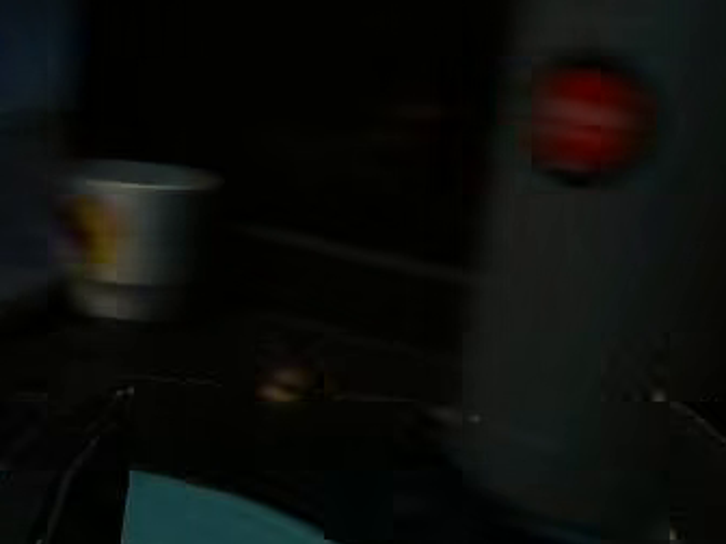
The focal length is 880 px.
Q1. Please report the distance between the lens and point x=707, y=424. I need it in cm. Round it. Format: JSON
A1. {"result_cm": 10}

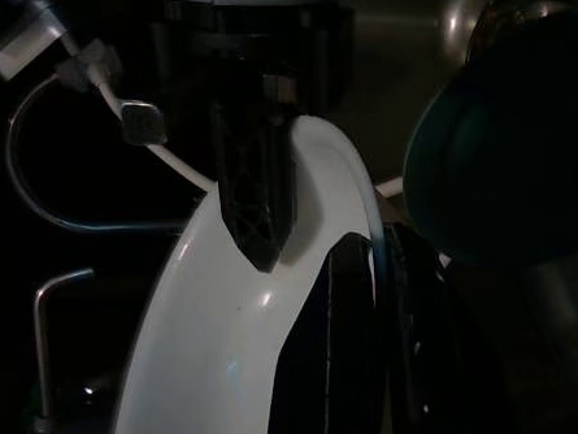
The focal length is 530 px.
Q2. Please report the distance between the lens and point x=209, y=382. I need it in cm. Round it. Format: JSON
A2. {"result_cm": 21}

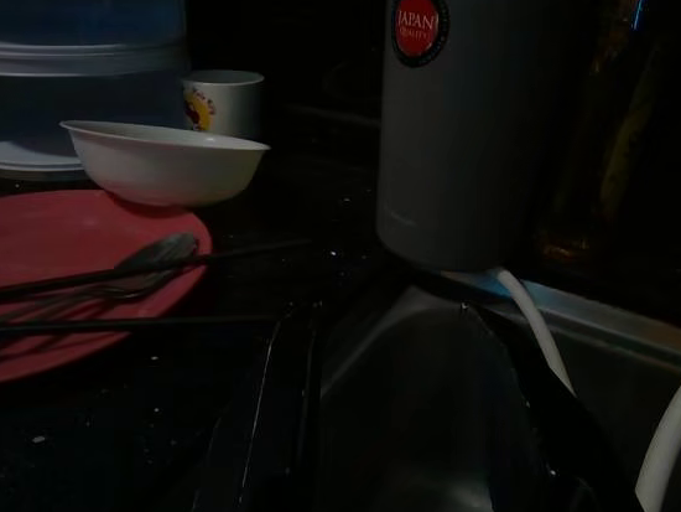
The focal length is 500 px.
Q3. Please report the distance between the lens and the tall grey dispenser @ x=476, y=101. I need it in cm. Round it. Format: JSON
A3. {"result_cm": 29}

